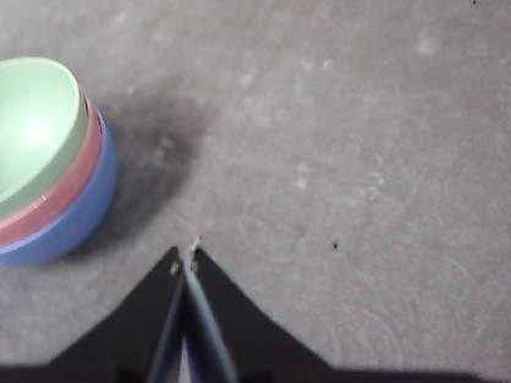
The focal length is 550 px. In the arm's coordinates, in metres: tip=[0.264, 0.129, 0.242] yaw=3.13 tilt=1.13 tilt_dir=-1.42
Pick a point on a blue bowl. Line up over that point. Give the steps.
Blue bowl: at (86, 209)
Spot straight below the gripper: below the picture
Offset right in the picture ≈ -0.129 m
Offset up in the picture ≈ 0.162 m
Picture right, in the arm's axes = (cos(yaw), sin(yaw)) = (cos(3.13), sin(3.13)) = (-1.000, 0.012)
Picture up, in the arm's axes = (-sin(yaw), cos(yaw)) = (-0.012, -1.000)
Move = offset right × picture right + offset up × picture up = -0.129 × (-1.000, 0.012) + 0.162 × (-0.012, -1.000) = (0.127, -0.164) m
Target = tip + move = (0.264, 0.129) + (0.127, -0.164) = (0.391, -0.035) m
Length of the move = √(0.127² + (-0.164)²) = 0.207 m
Lined up before the move (within 0.02 m)? 0.207 ≥ 0.02, so no
